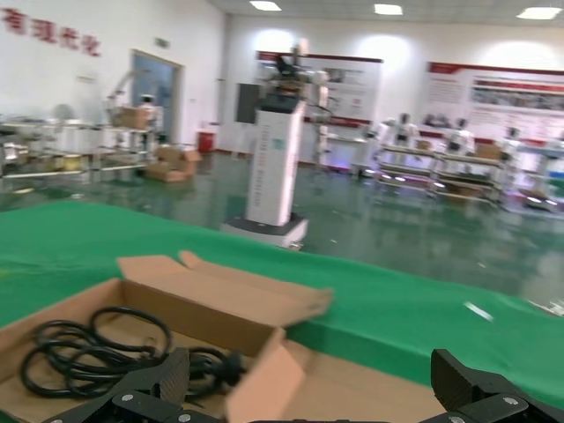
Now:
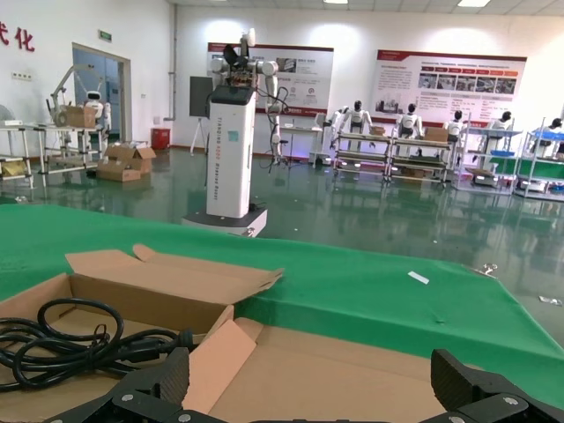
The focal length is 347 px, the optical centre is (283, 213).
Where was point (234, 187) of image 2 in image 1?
[276, 195]
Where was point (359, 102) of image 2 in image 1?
[405, 115]
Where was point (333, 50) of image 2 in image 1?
[383, 62]
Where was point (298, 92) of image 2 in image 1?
[343, 103]
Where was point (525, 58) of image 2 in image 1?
out of view
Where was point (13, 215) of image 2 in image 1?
[68, 212]
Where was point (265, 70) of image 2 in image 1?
[314, 80]
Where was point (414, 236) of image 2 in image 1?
[458, 258]
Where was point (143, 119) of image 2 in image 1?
[191, 123]
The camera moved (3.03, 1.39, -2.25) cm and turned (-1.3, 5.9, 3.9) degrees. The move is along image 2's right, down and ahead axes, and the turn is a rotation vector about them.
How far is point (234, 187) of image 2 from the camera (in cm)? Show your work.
In image 1: (276, 195)
Lens distortion: small
Corrected for the turn = (276, 195) rotated by (1.3, -5.9, -3.9) degrees = (239, 189)
Disparity in x = 239 − 234 = 5 px, too small to triangulate
Estimated depth ≈ 255.8 cm
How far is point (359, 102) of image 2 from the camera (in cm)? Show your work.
In image 1: (405, 115)
Lens distortion: small
Corrected for the turn = (405, 115) rotated by (1.3, -5.9, -3.9) degrees = (360, 103)
Disparity in x = 360 − 359 = 1 px, too small to triangulate
Estimated depth ≈ 611.5 cm
